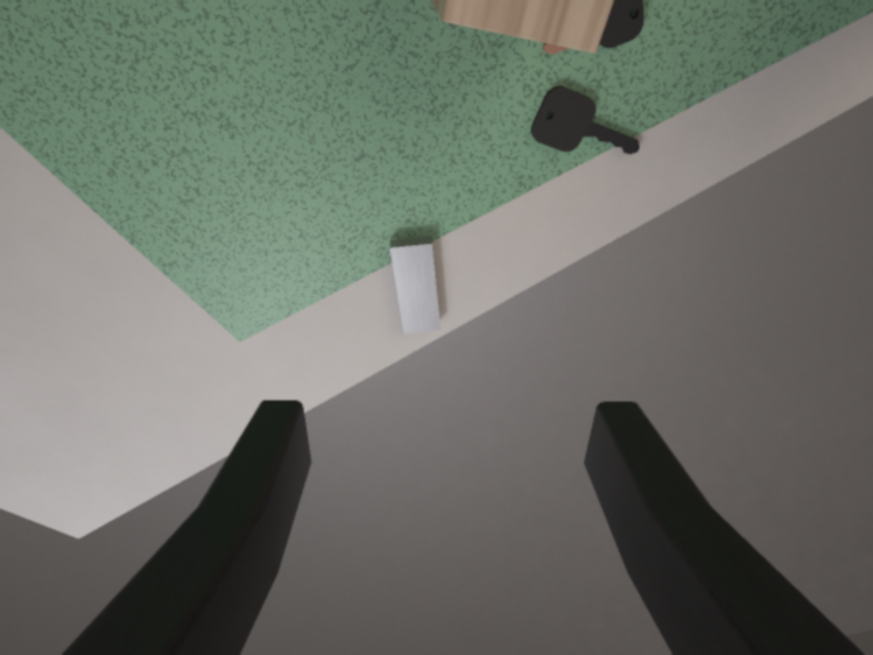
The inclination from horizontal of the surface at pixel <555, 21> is 0 degrees.
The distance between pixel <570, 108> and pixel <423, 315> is 13.7 cm.
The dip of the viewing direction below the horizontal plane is 51 degrees.
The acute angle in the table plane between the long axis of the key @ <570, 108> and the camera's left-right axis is 20 degrees.
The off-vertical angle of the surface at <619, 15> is 90 degrees.
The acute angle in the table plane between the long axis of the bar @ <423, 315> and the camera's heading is 1 degree.
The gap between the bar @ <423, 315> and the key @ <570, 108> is 7.4 cm.
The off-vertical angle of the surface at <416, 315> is 90 degrees.
